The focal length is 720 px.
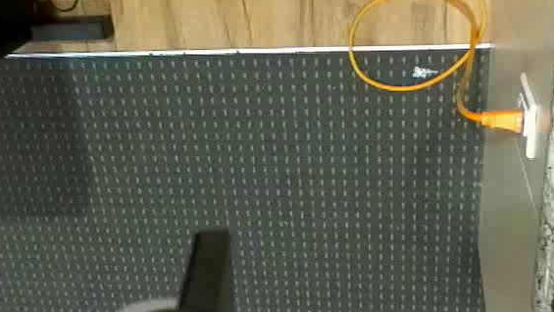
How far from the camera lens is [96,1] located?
1520 millimetres

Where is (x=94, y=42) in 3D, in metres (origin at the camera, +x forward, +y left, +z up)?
(1.557, 0.388, 0.240)

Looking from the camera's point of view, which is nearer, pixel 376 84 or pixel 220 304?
pixel 220 304

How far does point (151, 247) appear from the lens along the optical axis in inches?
69.68

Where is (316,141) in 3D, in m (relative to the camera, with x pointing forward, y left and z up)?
(1.569, -0.086, 0.030)

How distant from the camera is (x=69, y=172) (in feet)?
5.614

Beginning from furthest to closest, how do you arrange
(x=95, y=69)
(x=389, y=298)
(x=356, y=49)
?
(x=389, y=298) → (x=95, y=69) → (x=356, y=49)

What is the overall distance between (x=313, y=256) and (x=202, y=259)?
5.182 ft

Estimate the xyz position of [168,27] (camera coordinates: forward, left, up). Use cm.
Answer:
(151.7, 22.6, 26.5)

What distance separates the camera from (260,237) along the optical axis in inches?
67.06

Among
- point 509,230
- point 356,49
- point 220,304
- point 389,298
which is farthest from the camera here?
point 389,298

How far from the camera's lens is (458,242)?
1.618m

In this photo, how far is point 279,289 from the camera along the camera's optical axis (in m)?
1.760

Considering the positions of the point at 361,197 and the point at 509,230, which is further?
the point at 361,197

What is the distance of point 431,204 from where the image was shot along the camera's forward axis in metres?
1.584

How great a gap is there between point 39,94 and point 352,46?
2.334 feet

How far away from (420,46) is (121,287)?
0.972 m

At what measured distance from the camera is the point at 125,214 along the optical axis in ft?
5.702

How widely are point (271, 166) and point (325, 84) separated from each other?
0.232 metres

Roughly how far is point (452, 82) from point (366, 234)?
1.353 feet

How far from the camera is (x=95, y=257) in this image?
5.938ft

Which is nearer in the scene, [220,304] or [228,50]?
[220,304]

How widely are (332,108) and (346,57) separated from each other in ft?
0.382
